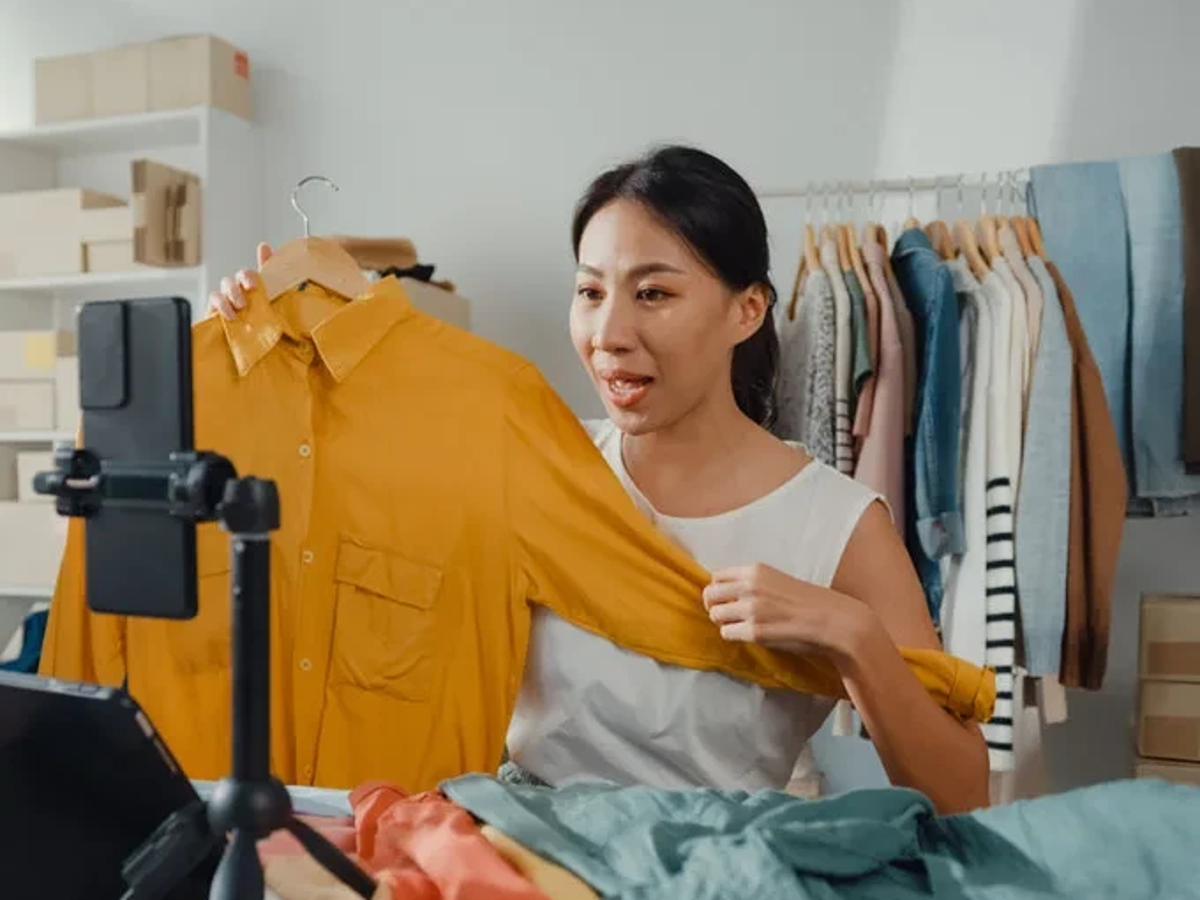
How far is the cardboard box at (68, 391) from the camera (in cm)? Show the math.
Opposite edges: (66, 356), (67, 434)
True span ≈ 22.3 cm
Span in pixels = √((67 − 66)² + (434 − 356)²) = 78 px
Focal length ≈ 1260 px
Depth = focal length × true span / span in pixels = 1260 × 22.3 / 78 = 360.2 cm
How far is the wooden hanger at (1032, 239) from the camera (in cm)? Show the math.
Opposite edges: (1030, 216), (1043, 262)
True span ≈ 10.3 cm
Span in pixels = √((1043 − 1030)² + (262 − 216)²) = 48 px
Depth = focal length × true span / span in pixels = 1260 × 10.3 / 48 = 270.4 cm
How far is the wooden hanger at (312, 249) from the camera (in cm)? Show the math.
Opposite edges: (321, 176), (322, 288)
True span ≈ 14.4 cm
Span in pixels = √((322 − 321)² + (288 − 176)²) = 112 px
Depth = focal length × true span / span in pixels = 1260 × 14.4 / 112 = 162.0 cm
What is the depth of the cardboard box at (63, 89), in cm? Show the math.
Opposite edges: (63, 55), (63, 123)
True span ≈ 20.3 cm
Span in pixels = 123 − 55 = 68 px
Depth = focal length × true span / span in pixels = 1260 × 20.3 / 68 = 376.1 cm
